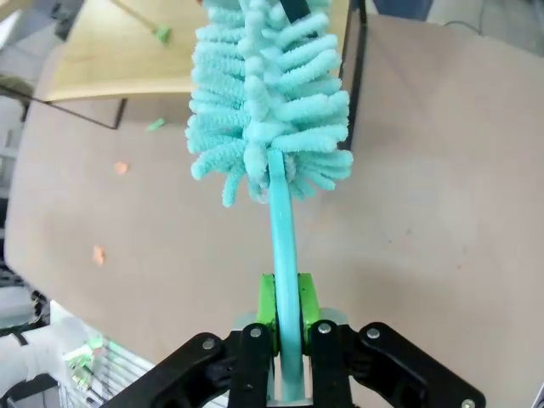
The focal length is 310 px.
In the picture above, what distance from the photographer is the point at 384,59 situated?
36.2 centimetres

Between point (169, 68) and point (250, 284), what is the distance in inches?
11.05

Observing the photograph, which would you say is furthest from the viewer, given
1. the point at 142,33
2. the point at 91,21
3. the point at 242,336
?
the point at 91,21

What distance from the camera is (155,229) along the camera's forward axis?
44.6cm

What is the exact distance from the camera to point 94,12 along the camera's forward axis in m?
0.318

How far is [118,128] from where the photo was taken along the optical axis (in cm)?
48.5

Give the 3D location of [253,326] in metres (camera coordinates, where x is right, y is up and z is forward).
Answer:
(-0.007, -0.042, 0.106)

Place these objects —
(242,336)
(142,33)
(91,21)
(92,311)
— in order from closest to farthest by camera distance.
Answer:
(242,336) < (142,33) < (91,21) < (92,311)

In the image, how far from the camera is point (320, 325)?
0.105 metres

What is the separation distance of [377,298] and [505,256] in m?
0.179

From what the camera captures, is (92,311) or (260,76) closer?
(260,76)

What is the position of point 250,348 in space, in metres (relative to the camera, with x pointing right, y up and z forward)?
(-0.007, -0.046, 0.095)

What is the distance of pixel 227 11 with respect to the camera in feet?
0.440

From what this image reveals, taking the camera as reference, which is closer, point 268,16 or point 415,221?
point 268,16

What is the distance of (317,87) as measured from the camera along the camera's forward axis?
0.133 metres

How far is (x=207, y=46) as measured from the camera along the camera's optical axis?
136mm

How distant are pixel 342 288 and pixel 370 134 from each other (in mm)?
196

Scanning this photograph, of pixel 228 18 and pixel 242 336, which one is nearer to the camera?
pixel 242 336

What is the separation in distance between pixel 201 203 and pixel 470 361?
0.433 metres

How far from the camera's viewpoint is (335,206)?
14.66 inches

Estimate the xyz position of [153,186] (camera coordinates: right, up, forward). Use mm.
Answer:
(-185, 37, 452)

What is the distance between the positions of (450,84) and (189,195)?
39.8 cm

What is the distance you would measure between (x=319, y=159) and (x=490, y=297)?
330 mm
